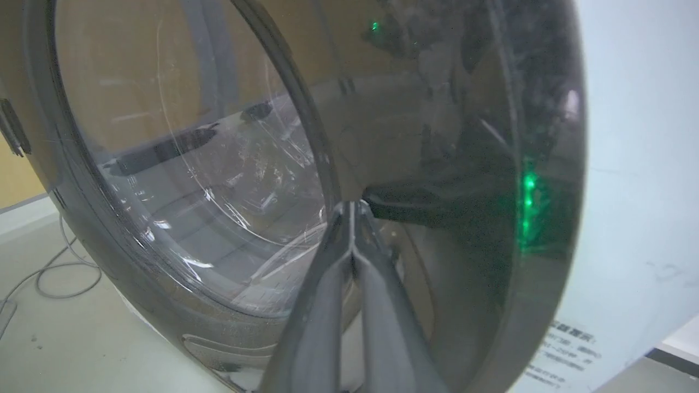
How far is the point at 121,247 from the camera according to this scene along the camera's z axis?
29.3 cm

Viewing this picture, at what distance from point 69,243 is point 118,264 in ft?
2.301

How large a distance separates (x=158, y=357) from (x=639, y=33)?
29.55 inches

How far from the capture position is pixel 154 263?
29.9 centimetres

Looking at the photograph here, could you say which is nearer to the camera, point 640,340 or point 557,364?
point 640,340

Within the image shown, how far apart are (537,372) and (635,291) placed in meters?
0.070

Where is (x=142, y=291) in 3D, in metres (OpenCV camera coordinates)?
(-0.237, 0.110, 0.301)

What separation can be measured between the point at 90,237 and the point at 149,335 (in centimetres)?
39.4

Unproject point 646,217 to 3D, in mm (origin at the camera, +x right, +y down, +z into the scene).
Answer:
(103, 8, 89)

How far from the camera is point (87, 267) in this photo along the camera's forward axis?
679mm

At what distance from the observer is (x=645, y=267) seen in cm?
9.5

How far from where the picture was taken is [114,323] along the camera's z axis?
22.41 inches

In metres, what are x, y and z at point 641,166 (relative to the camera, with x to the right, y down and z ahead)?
(0.095, -0.010, 0.083)

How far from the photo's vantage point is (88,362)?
49.8 cm

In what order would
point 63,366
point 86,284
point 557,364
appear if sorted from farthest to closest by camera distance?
point 86,284
point 63,366
point 557,364

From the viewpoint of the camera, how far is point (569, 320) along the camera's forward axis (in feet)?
0.387

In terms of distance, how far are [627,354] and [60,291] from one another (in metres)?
0.978

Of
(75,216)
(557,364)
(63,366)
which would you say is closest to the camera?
(557,364)

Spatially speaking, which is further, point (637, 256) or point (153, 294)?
point (153, 294)

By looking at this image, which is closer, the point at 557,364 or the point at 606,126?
the point at 606,126

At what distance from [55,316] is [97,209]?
0.536 meters

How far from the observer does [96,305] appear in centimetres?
59.7

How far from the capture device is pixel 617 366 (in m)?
0.118
